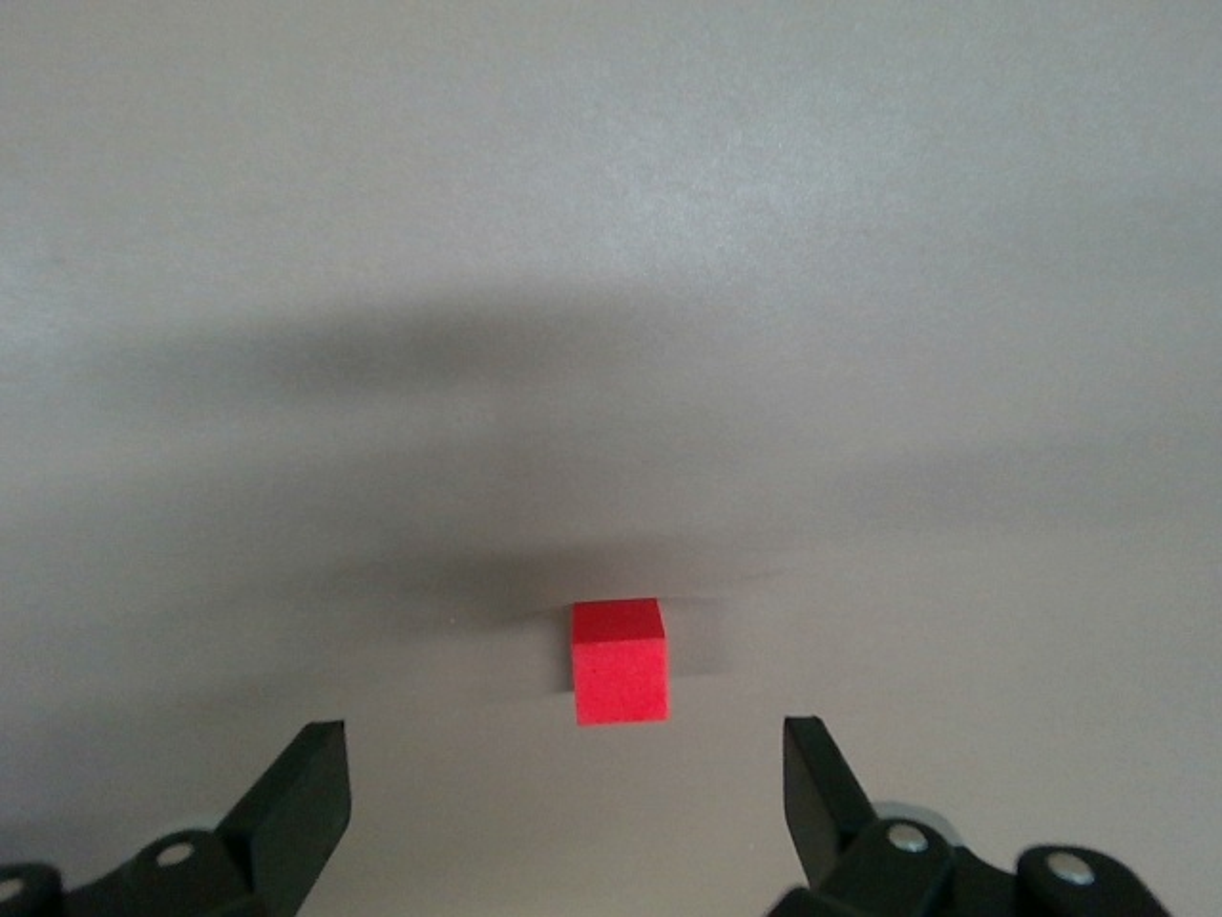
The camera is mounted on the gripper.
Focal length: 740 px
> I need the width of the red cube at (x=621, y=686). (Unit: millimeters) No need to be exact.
35 mm.
